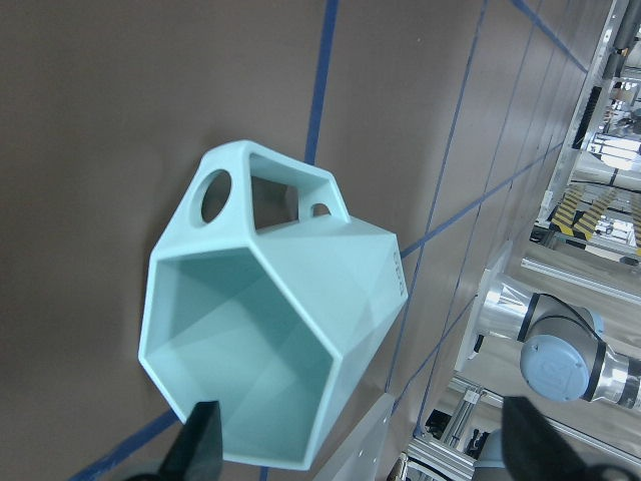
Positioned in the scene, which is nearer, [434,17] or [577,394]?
[434,17]

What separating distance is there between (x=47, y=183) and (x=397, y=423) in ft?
2.06

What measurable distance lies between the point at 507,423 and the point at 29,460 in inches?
5.99

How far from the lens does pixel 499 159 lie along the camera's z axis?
0.70 metres

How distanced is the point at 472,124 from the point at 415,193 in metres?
0.14

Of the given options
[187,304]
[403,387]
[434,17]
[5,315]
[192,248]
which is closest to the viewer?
[5,315]

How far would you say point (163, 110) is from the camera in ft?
0.50

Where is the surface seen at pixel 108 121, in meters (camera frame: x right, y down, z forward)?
(-0.063, -0.035, 0.136)

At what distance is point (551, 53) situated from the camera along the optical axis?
2.609 feet

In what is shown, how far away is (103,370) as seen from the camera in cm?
16.4

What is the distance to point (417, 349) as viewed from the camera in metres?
0.63

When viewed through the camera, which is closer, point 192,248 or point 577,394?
point 192,248

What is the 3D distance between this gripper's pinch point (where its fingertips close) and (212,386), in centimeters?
6.3

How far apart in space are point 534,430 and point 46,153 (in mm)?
149

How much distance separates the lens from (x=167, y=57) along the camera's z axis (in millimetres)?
146

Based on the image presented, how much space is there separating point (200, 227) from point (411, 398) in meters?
0.62

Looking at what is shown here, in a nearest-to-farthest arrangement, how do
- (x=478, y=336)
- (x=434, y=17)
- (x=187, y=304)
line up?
1. (x=187, y=304)
2. (x=434, y=17)
3. (x=478, y=336)

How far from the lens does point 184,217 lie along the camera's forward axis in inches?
6.44

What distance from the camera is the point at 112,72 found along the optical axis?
0.433 feet

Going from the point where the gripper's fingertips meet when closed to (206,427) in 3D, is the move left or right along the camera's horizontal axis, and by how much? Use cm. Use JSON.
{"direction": "left", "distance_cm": 4.5}

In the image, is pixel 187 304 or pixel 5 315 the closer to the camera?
pixel 5 315

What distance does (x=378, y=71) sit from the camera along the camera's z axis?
27.1 cm

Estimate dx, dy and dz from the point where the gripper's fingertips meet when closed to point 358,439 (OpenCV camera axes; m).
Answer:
(0.023, 0.141, 0.307)

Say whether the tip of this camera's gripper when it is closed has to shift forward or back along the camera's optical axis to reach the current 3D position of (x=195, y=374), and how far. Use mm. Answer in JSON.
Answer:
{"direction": "forward", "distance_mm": 28}

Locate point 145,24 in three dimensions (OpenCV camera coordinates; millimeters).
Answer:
(-52, -64, 136)

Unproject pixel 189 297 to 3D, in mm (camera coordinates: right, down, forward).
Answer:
(-54, 22, 188)

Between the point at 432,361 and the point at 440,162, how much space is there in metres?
0.43
